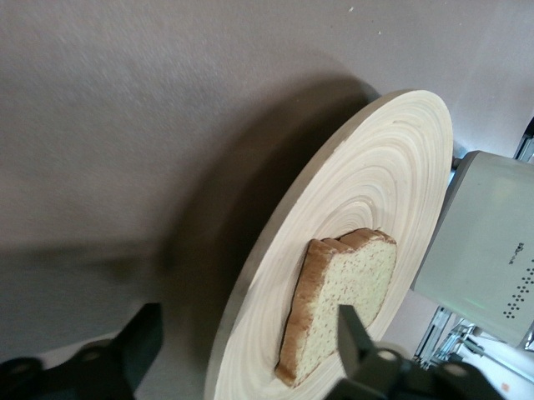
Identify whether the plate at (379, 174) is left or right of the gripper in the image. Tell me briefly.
Looks like right.
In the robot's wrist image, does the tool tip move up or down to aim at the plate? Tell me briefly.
Up, in the camera frame.
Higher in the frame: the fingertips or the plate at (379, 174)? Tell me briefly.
The plate at (379, 174) is higher in the frame.
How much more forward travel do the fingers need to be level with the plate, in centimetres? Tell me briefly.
8.7cm.
